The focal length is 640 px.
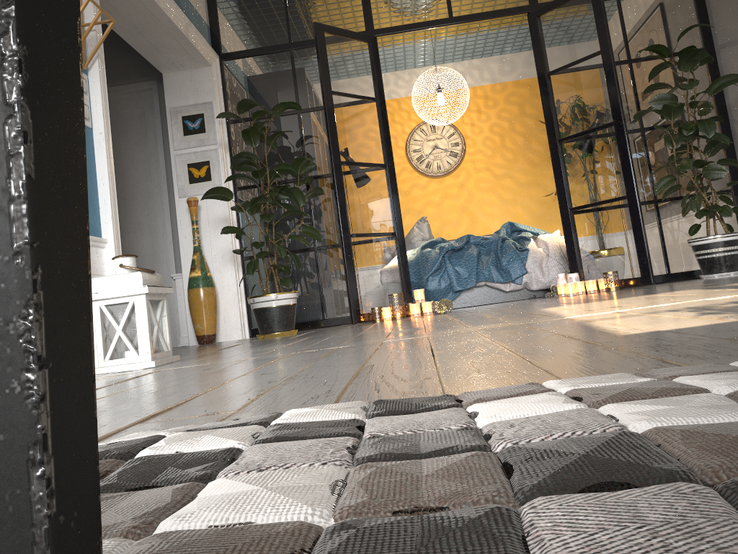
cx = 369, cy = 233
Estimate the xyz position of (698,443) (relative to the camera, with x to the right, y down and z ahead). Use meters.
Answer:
(0.20, 0.12, 0.38)

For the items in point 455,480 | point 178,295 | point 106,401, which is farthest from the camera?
point 178,295

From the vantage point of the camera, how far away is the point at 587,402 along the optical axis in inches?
21.9

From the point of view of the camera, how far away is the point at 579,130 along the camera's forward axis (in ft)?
16.1

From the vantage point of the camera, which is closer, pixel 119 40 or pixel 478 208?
pixel 119 40

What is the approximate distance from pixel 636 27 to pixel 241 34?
3.25 meters

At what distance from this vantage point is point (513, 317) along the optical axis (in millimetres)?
2753

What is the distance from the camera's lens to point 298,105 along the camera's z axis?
4.81m

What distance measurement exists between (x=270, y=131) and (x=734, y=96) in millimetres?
3645

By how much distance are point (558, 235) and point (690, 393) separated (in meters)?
5.23

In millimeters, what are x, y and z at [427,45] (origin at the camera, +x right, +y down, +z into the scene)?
(664, -2152, 7293)

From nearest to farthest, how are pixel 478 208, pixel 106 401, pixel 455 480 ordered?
pixel 455 480
pixel 106 401
pixel 478 208

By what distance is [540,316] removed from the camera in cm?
253

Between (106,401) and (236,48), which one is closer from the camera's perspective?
(106,401)

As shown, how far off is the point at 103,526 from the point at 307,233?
14.3 feet

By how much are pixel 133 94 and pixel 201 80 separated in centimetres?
82

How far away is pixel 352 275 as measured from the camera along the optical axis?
468 cm

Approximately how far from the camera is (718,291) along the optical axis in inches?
104

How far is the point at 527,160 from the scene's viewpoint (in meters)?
7.76

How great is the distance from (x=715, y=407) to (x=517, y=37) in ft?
24.6

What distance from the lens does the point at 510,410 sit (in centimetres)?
57

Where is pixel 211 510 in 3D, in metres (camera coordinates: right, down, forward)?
(-0.09, 0.16, 0.37)

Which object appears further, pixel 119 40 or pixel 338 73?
pixel 119 40
